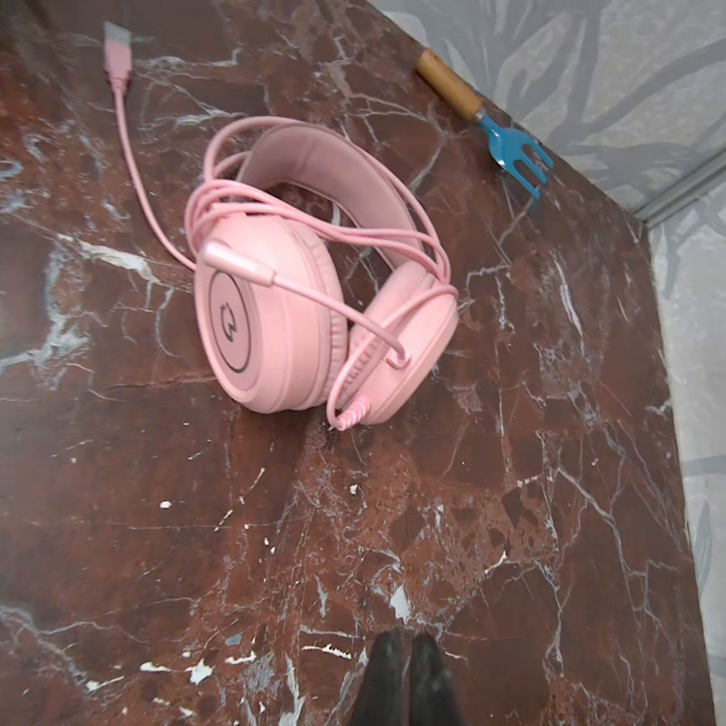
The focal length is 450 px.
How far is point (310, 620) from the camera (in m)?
0.266
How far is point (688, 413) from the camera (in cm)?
58.6
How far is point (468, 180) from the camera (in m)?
0.477
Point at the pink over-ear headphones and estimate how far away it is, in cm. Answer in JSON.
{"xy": [286, 355], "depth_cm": 21.5}
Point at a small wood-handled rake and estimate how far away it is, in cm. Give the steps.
Location: (510, 141)
Endpoints: (418, 60), (547, 179)
Size in pixels = sqrt((547 - 418)**2 + (179 - 60)**2) = 176 px
Real size ~ 18.5 cm
Distance = focal length * real size / size in pixels = 450 * 18.5 / 176 = 47.3 cm
